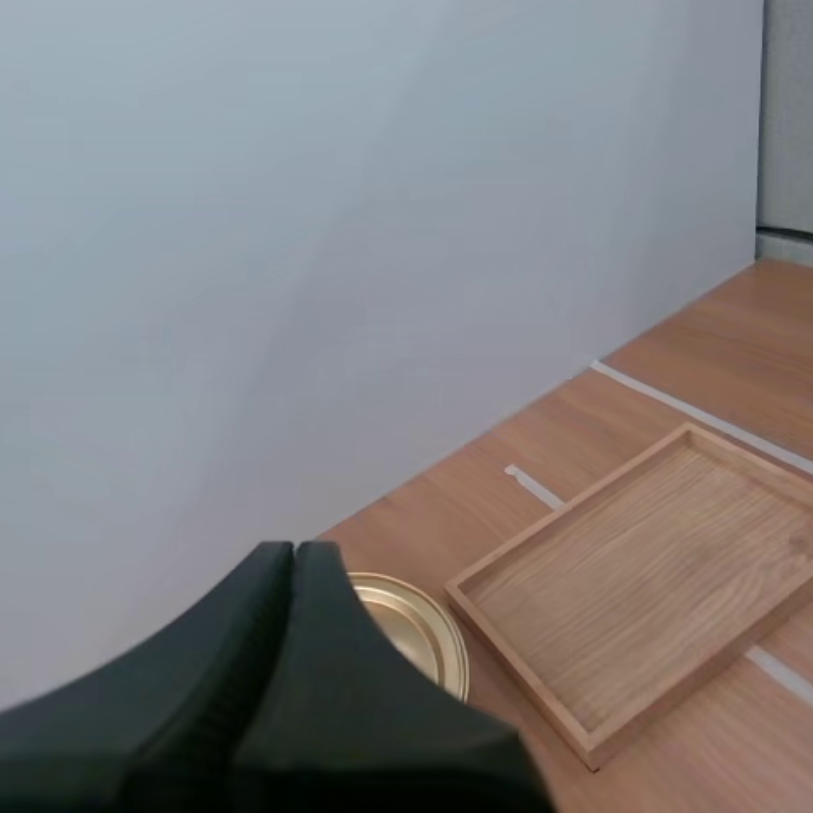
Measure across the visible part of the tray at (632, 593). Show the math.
True span ≈ 16.2 cm
Edge pixels: (603, 481), (738, 653)
Apparent span = √((738 − 603)² + (653 − 481)²) = 219 px
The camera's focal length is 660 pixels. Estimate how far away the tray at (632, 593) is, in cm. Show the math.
Depth = focal length × true span / apparent span = 660 × 16.2 / 219 = 48.8 cm
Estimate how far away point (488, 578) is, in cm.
51.7
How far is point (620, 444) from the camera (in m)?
0.60
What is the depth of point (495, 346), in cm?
63.3
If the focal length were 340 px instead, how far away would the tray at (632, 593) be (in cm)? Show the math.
Depth = focal length × true span / apparent span = 340 × 16.2 / 219 = 25.2 cm
